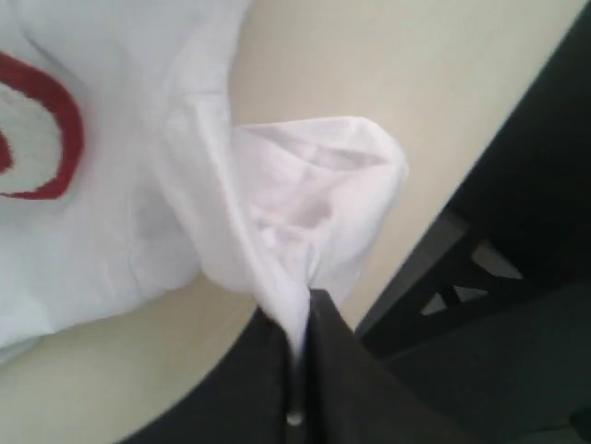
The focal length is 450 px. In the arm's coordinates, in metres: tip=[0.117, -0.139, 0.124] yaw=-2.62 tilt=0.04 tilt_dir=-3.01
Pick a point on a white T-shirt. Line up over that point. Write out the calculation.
White T-shirt: pixel (306, 184)
Where the gripper would land: (288, 175)
Offset right in the image ~ 0.009 m
Offset up in the image ~ -0.004 m
Image right, in the arm's axes = (cos(yaw), sin(yaw)) = (cos(-2.62), sin(-2.62)) = (-0.867, -0.498)
Image up, in the arm's axes = (-sin(yaw), cos(yaw)) = (0.498, -0.867)
Move = offset right * image right + offset up * image up = 0.009 * (-0.867, -0.498) + (-0.004) * (0.498, -0.867) = (-0.010, -0.001) m
Target = tip + move = (0.117, -0.139) + (-0.010, -0.001) = (0.107, -0.140) m
Distance to move = sqrt((-0.010)**2 + (-0.001)**2) = 0.010 m
Lined up before the move (within 0.02 m)? 0.010 < 0.02, so yes
